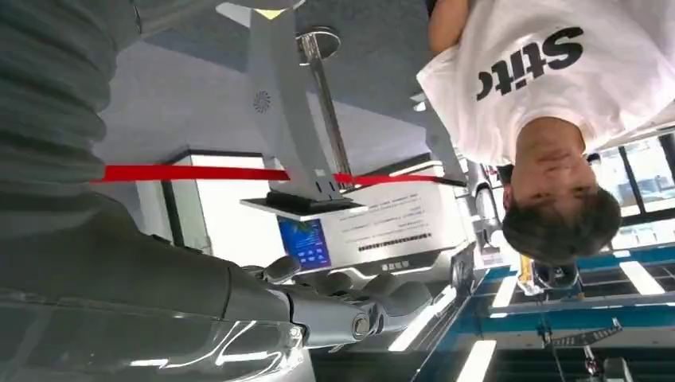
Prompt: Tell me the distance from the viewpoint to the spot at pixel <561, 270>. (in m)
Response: I'd say 1.837 metres.

